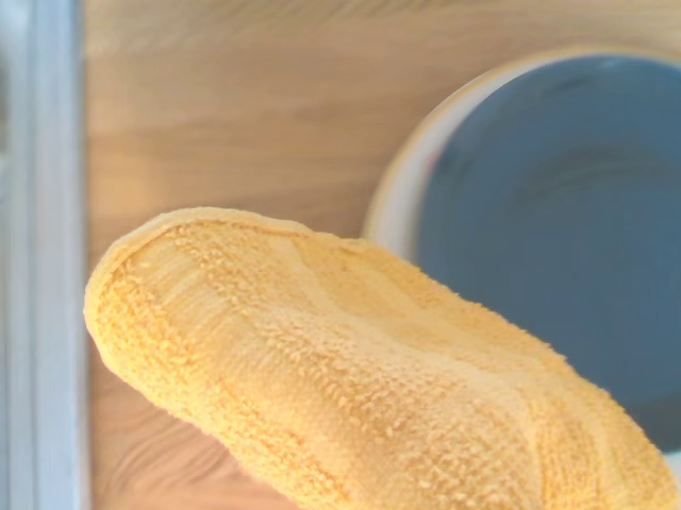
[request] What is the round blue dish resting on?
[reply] It is resting on a wooden surface.
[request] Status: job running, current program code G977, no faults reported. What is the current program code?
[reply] G977
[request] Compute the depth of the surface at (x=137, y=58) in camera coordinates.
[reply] 38.6 cm.
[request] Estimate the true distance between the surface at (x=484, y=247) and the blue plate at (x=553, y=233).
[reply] 4.0 cm.
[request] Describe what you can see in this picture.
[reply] A folded yellow terry cloth is close to the camera, with a round dark blue dish with a pale rim behind it on a wooden surface and a pale grey strip along the left edge.
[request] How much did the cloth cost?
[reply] I can't tell its price from the photo.
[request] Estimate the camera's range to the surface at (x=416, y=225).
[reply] 35.8 cm.
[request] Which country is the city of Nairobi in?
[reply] Kenya
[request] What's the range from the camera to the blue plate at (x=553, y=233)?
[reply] 35.9 cm.
